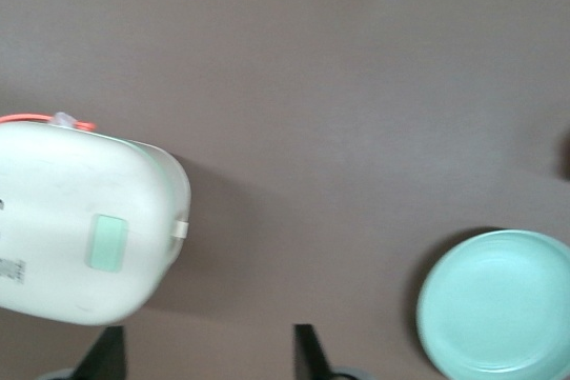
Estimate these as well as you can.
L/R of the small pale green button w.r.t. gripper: left
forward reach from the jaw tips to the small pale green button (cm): 16.6
